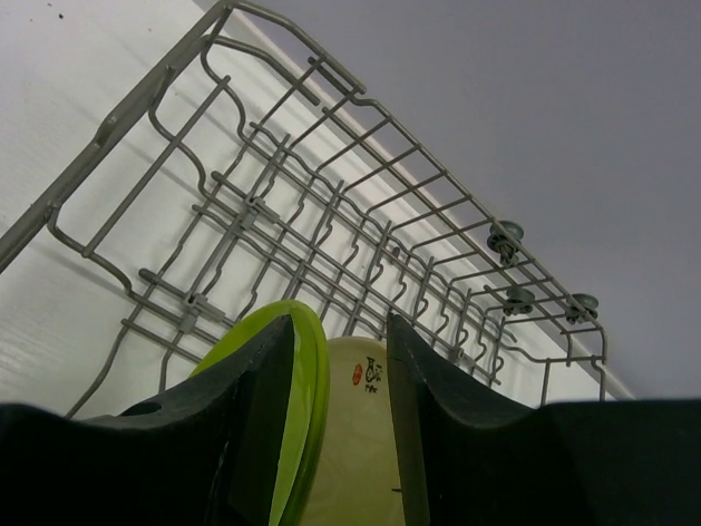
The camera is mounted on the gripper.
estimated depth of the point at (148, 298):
10.4 in
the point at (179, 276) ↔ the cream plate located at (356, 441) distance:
5.8 in
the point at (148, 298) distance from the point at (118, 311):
0.7 in
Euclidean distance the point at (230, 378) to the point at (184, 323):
7.7 in
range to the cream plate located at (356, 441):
8.8 in
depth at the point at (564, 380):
20.3 in
